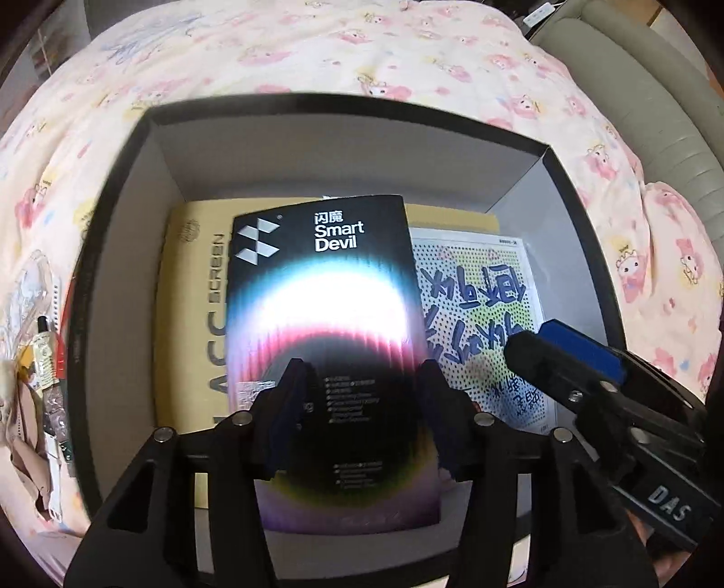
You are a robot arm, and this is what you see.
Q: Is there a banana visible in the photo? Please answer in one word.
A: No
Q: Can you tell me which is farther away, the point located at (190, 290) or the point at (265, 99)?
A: The point located at (190, 290).
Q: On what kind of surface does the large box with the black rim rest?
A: Pale fabric with pink cartoon prints
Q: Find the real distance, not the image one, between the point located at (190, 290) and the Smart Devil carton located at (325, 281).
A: 88 millimetres.
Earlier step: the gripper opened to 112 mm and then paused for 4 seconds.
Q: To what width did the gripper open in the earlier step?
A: 112 mm
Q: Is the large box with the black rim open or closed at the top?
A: Open
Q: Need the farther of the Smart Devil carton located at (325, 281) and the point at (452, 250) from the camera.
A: The point at (452, 250).
